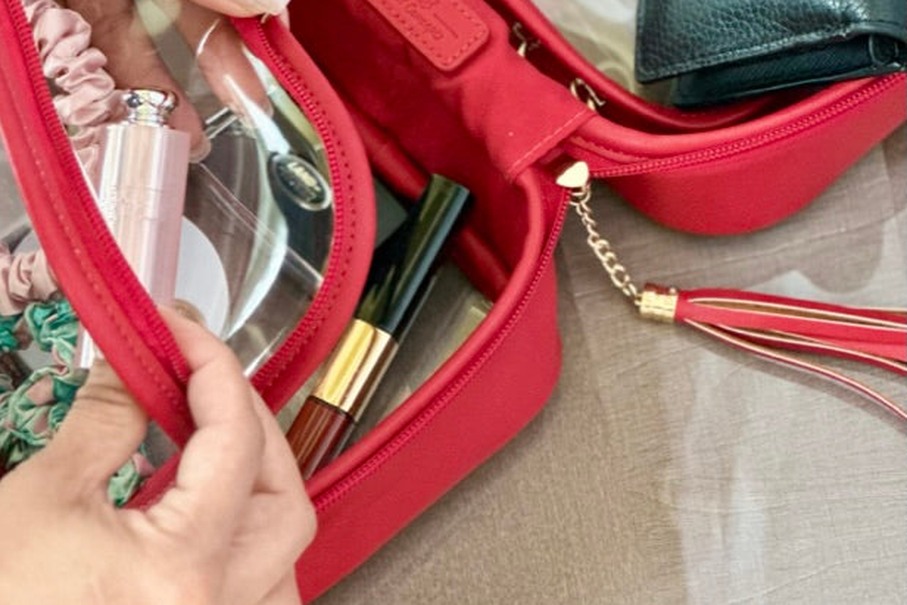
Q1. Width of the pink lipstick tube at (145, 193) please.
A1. About 2.0 cm

